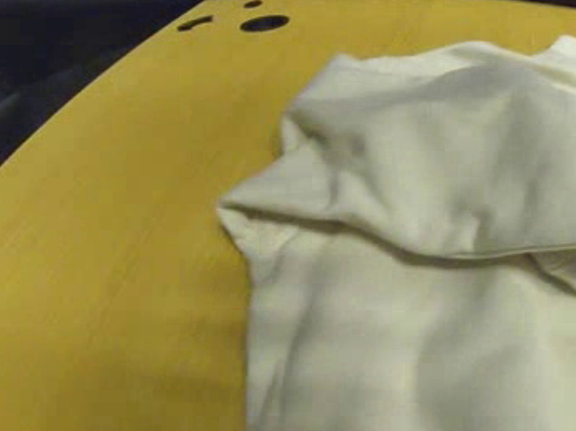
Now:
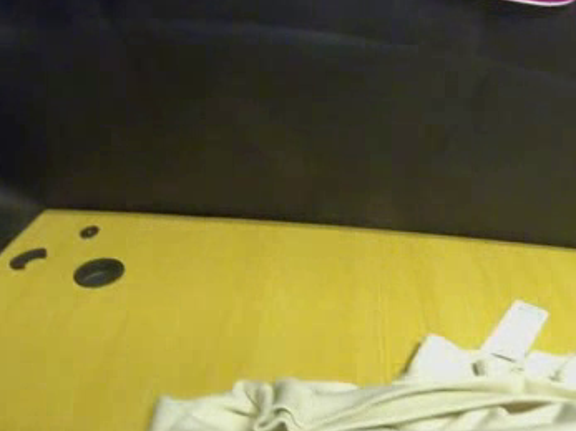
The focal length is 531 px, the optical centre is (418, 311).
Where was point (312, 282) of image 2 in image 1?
[470, 27]
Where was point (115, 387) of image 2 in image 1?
[289, 82]
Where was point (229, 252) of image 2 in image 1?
[392, 10]
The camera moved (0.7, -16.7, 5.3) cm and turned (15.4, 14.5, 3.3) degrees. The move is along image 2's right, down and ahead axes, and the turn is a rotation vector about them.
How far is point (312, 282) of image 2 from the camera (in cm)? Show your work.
Same point in image 1: (470, 27)
Lens distortion: too large to triangulate
Depth: about 50.5 cm
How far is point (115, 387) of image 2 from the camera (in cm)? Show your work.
Same point in image 1: (289, 82)
Lens distortion: too large to triangulate
Depth: about 35.5 cm
